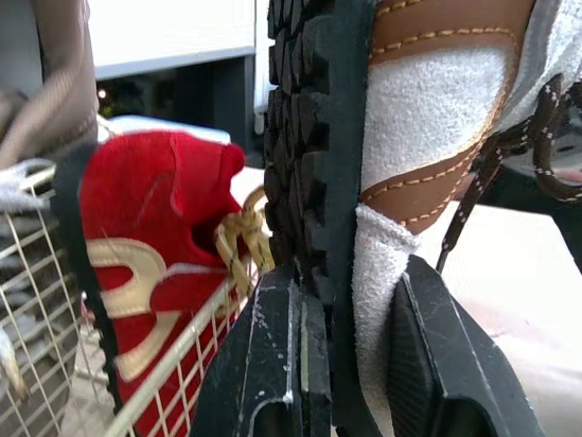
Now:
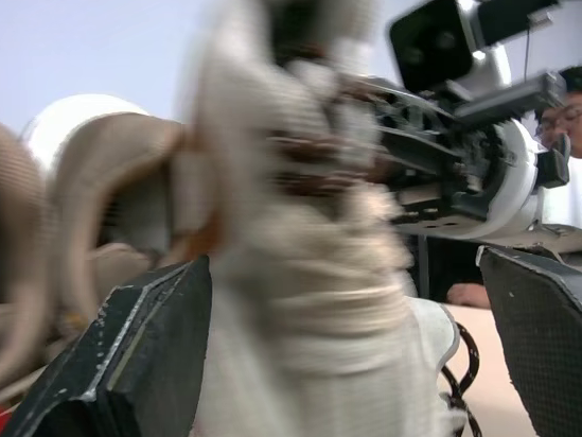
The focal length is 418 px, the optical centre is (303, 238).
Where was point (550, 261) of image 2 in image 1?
on the gripper
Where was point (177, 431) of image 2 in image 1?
on the gripper
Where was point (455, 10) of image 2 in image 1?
out of view
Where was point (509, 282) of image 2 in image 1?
on the gripper
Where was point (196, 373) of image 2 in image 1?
on the gripper
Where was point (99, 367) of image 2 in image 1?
on the gripper
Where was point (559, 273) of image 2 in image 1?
on the gripper
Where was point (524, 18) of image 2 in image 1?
out of view
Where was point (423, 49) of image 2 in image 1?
out of view
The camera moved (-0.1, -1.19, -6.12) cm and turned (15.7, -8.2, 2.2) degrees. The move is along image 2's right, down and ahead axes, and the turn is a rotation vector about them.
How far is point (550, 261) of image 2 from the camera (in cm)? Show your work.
Match in image 1: it moves with the camera, so can't triangulate
Depth by eye: about 8.2 cm
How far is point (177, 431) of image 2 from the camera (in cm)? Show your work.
Match in image 1: it moves with the camera, so can't triangulate
Depth by eye: about 7.4 cm
